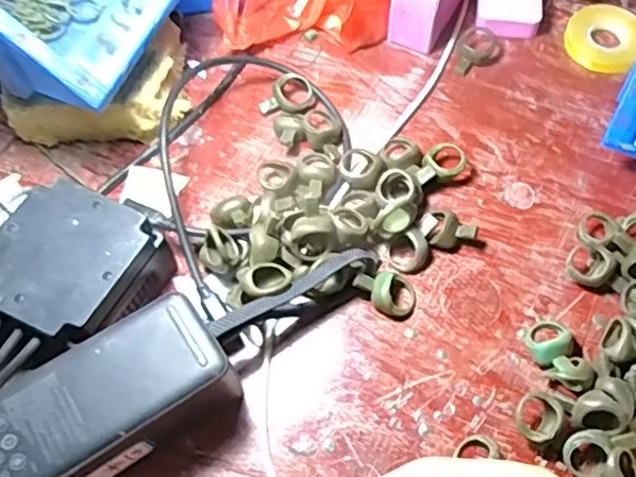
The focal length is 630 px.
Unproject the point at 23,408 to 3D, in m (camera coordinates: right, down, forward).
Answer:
(-0.132, 0.078, 0.297)

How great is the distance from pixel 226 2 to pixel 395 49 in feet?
0.408

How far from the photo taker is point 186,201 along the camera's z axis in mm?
408

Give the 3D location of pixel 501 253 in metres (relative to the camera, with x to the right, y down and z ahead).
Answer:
(0.114, 0.009, 0.376)

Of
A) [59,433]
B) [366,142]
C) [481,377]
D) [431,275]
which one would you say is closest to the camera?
[59,433]

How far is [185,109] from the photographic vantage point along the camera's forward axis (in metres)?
0.439

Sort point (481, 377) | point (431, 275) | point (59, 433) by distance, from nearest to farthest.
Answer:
point (59, 433) < point (481, 377) < point (431, 275)

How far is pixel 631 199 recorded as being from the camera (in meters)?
0.388

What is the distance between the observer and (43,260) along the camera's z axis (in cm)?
33.8

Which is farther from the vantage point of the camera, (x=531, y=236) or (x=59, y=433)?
(x=531, y=236)

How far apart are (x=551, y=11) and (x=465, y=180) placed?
18.0 cm

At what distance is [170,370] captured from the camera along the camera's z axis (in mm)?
304

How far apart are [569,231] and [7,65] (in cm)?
34.1

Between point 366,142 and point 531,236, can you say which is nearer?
point 531,236

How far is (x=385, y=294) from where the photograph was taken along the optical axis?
1.159ft

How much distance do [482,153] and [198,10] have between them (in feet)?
0.805

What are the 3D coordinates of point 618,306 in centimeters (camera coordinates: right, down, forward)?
(17.7, 4.0, 35.2)

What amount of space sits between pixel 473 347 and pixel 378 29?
24.5cm

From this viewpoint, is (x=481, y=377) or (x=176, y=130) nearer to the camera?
(x=481, y=377)

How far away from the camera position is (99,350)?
31.1 cm

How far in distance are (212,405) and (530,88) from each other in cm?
30.3

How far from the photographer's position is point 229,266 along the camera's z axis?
36.1 cm

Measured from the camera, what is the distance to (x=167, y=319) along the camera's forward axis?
0.316 m
